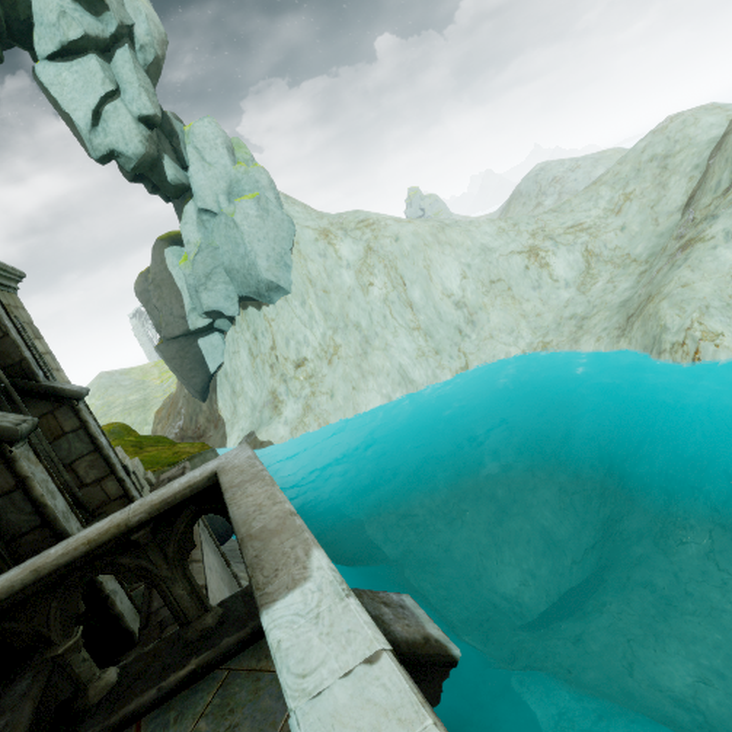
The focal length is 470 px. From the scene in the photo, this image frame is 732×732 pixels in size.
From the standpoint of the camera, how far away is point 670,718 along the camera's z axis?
12.1 meters

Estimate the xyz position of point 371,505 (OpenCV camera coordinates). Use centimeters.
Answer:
(22, 741, 2446)

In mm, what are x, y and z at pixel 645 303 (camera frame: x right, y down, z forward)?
(11230, -2498, 19977)

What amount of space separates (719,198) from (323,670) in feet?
79.4

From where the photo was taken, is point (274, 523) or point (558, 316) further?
point (558, 316)

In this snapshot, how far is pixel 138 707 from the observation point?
3.47 metres

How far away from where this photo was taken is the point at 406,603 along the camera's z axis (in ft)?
14.3

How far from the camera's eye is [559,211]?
1121 inches

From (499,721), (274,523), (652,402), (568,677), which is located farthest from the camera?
(652,402)

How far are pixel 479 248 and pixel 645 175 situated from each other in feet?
28.0

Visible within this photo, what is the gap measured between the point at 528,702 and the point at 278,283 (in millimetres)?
23571

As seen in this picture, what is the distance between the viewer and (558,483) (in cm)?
2133

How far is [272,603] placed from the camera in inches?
75.2

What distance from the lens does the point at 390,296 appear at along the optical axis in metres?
27.6

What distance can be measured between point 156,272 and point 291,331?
10.8 meters

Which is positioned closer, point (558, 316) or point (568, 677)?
point (568, 677)

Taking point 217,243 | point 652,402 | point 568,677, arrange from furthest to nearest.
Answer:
point 217,243 → point 652,402 → point 568,677

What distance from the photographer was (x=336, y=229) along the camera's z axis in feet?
98.6

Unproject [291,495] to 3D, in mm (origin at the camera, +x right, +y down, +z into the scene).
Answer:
(-4290, 7371, 25906)

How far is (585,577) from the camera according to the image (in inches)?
769

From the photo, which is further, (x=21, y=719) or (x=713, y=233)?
(x=713, y=233)

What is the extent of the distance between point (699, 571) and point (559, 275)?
15.2 metres

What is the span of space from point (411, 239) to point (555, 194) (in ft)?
110
